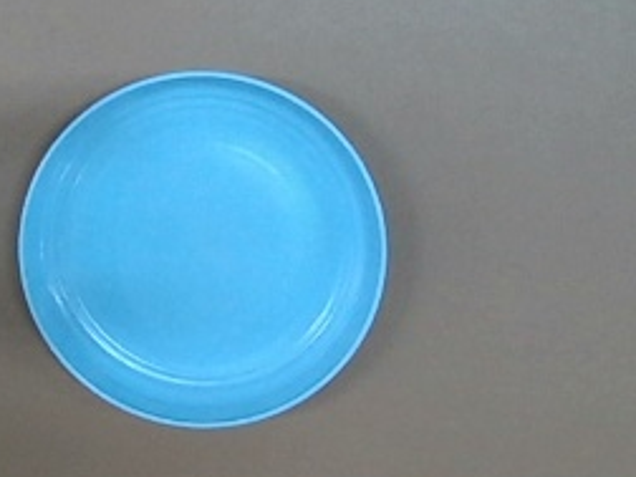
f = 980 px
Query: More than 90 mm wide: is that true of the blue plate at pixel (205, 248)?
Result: Yep.
